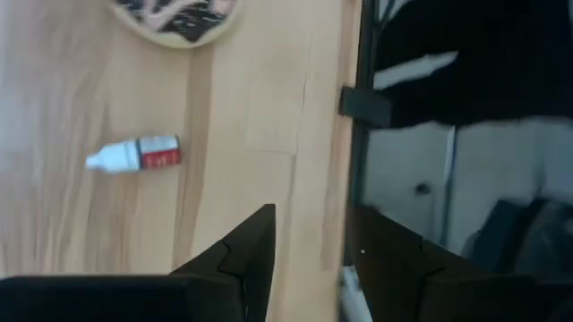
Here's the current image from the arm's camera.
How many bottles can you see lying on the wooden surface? There is one bottle on the wooden surface.
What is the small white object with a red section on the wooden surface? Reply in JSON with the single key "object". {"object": "bottle"}
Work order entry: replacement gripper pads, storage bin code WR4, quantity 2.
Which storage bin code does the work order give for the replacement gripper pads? The storage bin code for the replacement gripper pads is WR4.
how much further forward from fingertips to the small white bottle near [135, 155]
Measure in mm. 67 millimeters
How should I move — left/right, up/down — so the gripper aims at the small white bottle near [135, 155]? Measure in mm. left: 102 millimeters, then up: 1 millimeter
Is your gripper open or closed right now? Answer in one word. Open
